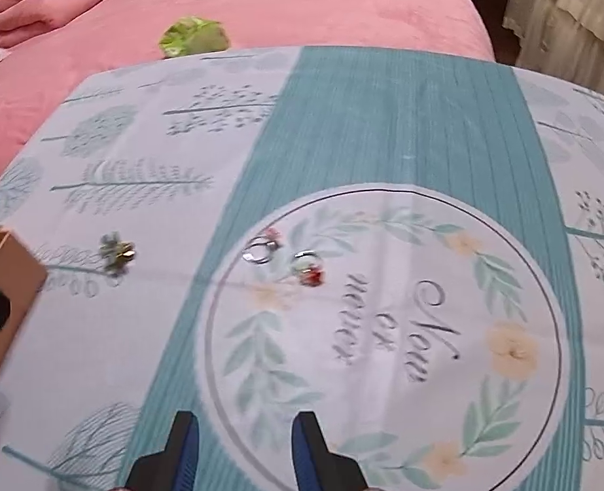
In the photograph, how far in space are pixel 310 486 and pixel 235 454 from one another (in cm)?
9.4

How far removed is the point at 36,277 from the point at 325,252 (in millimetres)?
197

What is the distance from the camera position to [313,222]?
0.810ft

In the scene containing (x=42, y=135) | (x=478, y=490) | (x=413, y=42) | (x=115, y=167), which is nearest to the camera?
(x=478, y=490)

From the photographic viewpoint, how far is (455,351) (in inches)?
7.36

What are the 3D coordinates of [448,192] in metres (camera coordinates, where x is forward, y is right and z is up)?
(0.256, 0.098, 0.038)

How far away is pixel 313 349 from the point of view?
0.639 ft

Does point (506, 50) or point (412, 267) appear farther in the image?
point (506, 50)

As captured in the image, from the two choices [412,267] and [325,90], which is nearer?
[412,267]

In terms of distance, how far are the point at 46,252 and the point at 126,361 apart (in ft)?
0.429

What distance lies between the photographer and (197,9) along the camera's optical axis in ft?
3.184

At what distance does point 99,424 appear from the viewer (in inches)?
6.89

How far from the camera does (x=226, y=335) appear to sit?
0.667 feet

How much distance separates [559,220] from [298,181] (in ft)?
0.603

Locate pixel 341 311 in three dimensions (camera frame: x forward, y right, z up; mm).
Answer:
(207, 21, -34)

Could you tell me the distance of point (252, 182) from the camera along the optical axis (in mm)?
276

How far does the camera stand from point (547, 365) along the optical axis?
17.7 centimetres
